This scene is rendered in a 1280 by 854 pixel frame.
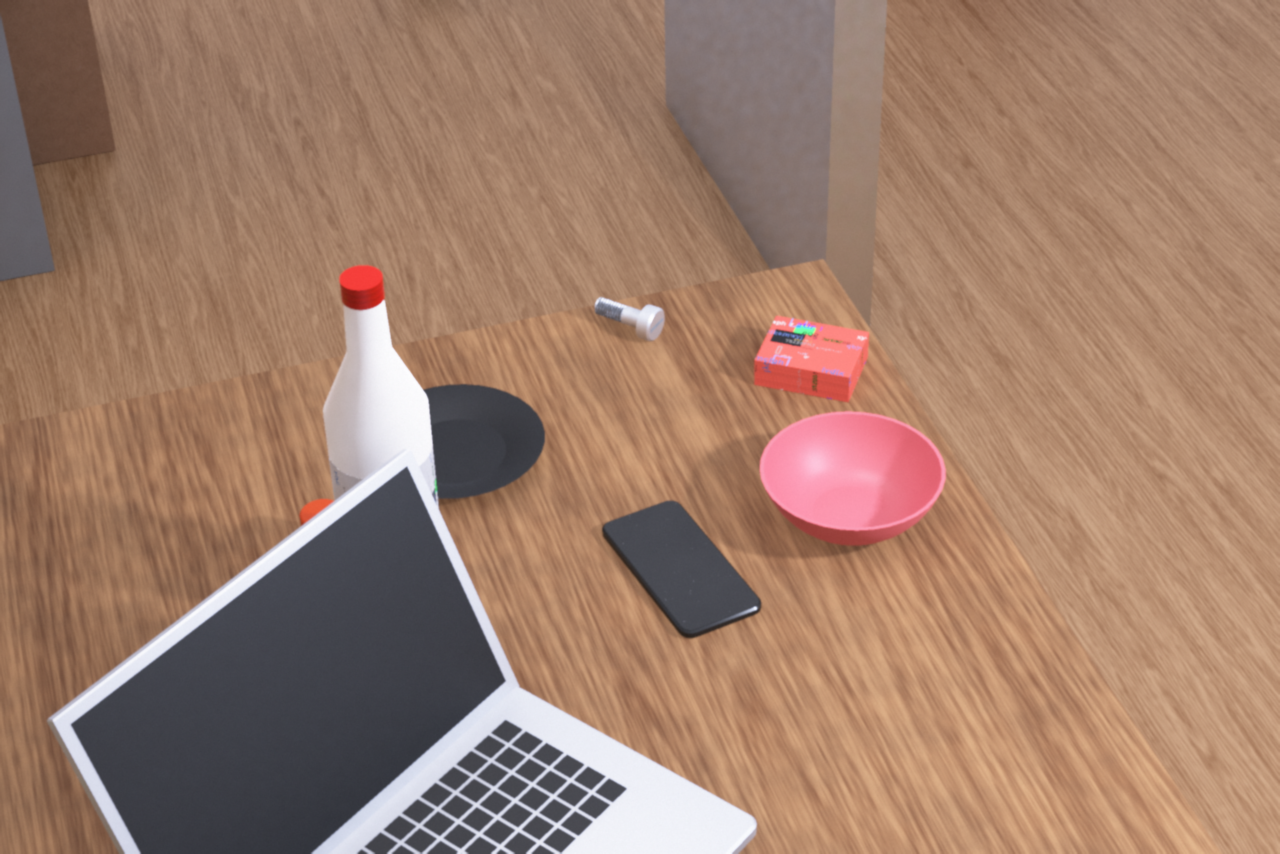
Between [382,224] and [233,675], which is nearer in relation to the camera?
[233,675]

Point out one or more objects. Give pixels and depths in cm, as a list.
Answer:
- bolt (633, 317): 206.7 cm
- box (811, 358): 200.3 cm

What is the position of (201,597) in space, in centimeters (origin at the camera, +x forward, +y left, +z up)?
(182.6, 33.9, -13.2)

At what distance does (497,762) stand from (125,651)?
316 millimetres

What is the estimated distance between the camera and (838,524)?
1872mm

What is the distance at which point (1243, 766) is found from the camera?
104.36 inches

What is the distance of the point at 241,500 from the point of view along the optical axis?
1915 millimetres

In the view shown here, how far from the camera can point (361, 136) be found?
3.73m

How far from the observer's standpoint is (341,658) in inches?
63.49

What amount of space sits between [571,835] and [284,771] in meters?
0.20

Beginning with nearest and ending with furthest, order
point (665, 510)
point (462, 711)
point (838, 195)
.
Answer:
point (462, 711) < point (665, 510) < point (838, 195)

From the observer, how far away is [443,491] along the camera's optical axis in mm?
1899

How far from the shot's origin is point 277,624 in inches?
62.01

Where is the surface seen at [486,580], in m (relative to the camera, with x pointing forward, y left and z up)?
(1.835, 0.119, -0.119)

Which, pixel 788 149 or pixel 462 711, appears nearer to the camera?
pixel 462 711

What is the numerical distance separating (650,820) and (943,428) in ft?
5.19

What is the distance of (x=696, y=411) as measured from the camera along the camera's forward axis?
1994 mm

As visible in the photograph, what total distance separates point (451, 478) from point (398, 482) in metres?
0.28
